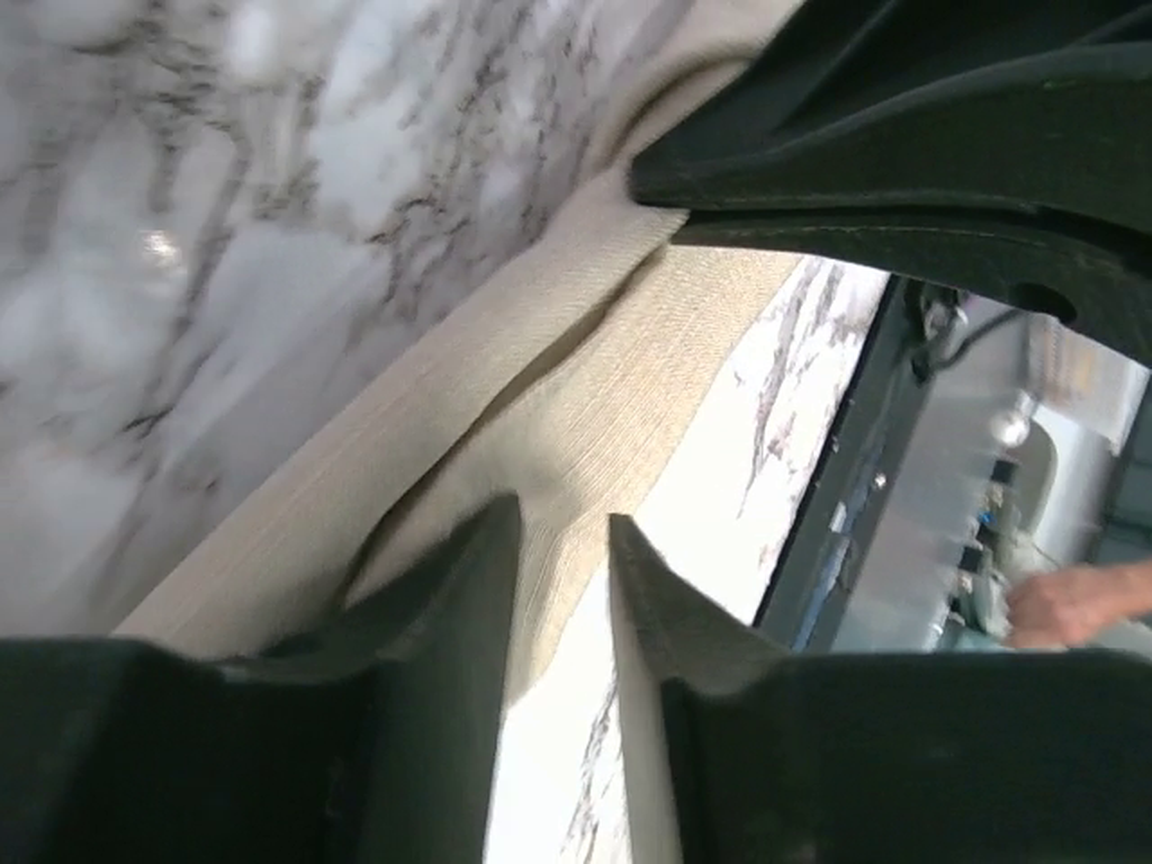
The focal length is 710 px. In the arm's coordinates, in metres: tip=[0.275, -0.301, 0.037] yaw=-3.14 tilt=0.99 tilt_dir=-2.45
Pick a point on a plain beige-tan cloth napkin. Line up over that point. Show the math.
Plain beige-tan cloth napkin: at (558, 391)
Where the gripper would land: (519, 517)
Offset right in the image ≈ 0.008 m
Offset up in the image ≈ 0.028 m
Image right, in the arm's axes = (cos(yaw), sin(yaw)) = (cos(-3.14), sin(-3.14)) = (-1.000, -0.002)
Image up, in the arm's axes = (-sin(yaw), cos(yaw)) = (0.002, -1.000)
Move = offset right · image right + offset up · image up = 0.008 · (-1.000, -0.002) + 0.028 · (0.002, -1.000) = (-0.008, -0.028) m
New position = tip + move = (0.275, -0.301) + (-0.008, -0.028) = (0.267, -0.329) m
Distance to move = √((-0.008)² + (-0.028)²) = 0.029 m
Lined up already (within 0.02 m)? 0.029 ≥ 0.02, so no
